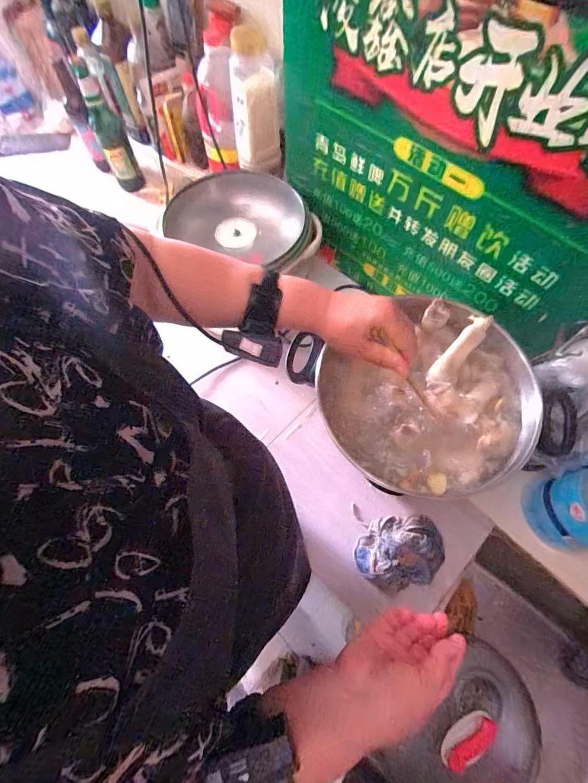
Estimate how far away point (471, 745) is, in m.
0.63
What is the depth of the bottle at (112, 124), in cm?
83.4
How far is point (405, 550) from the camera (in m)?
0.55
